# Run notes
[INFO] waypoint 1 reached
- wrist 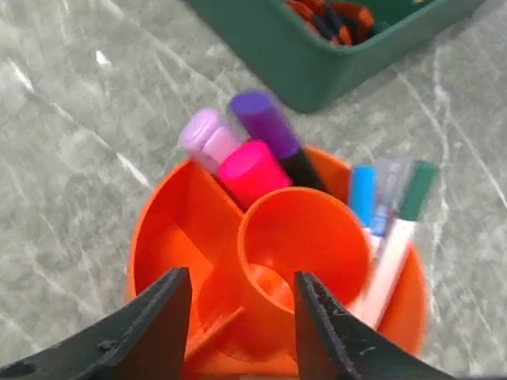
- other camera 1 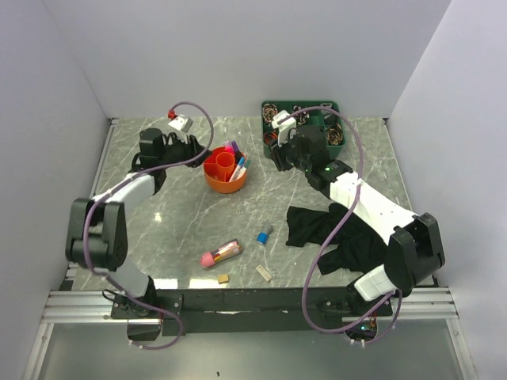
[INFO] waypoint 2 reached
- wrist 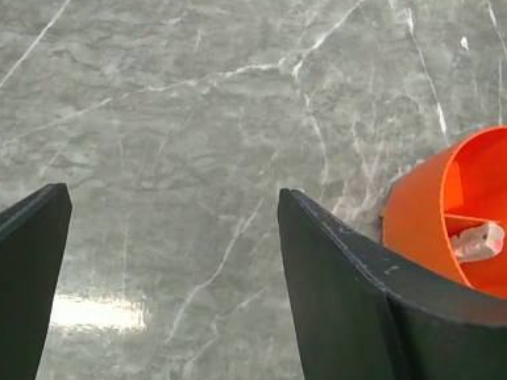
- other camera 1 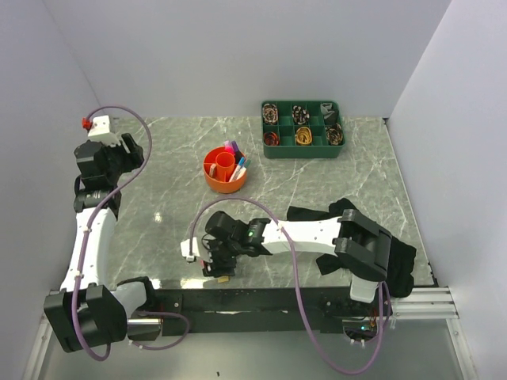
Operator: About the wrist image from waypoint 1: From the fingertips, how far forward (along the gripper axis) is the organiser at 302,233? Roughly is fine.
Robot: 7 cm.
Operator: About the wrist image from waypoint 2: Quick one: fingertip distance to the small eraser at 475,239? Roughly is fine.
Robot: 27 cm.
